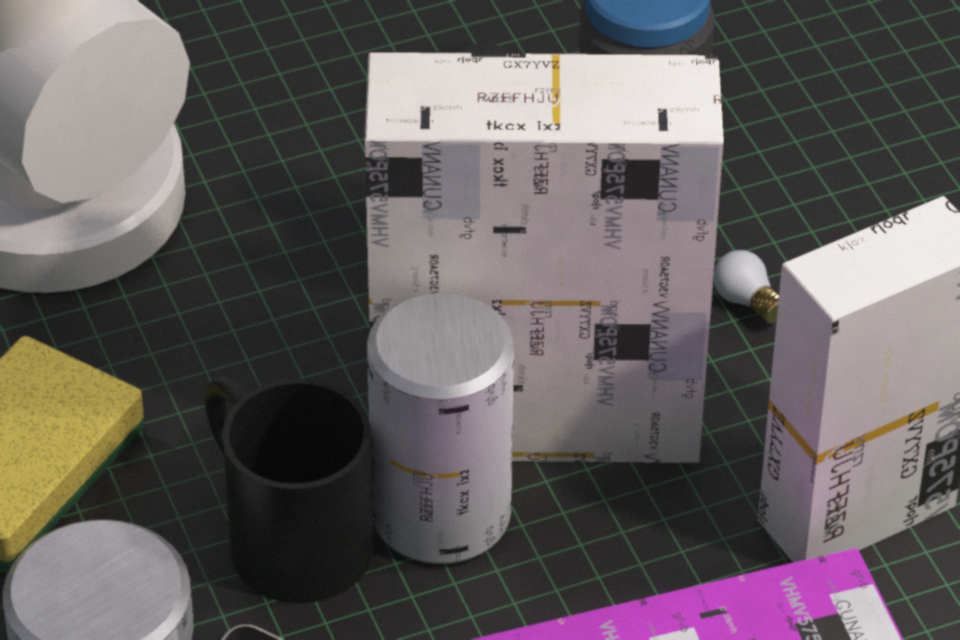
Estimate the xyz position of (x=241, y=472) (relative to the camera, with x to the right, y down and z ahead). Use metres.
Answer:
(-0.107, 0.069, 1.587)

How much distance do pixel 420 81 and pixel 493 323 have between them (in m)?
0.115

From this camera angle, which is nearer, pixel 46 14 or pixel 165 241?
pixel 46 14

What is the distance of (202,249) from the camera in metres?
1.799

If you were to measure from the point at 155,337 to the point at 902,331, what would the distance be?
0.400 m

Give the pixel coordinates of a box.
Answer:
(559, 230)

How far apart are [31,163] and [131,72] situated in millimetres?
67

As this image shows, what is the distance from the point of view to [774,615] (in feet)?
5.229

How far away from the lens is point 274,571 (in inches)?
63.95

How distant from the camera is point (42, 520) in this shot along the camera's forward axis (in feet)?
5.432

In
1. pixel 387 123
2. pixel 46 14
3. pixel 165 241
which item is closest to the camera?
pixel 387 123

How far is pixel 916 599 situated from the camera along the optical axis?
1642 mm

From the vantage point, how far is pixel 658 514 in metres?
1.677

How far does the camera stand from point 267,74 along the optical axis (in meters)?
1.891

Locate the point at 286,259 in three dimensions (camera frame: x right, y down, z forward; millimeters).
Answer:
(-98, -31, 1794)

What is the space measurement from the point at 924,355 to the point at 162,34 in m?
0.409

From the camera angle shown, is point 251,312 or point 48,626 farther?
point 251,312

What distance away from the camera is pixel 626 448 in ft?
5.550
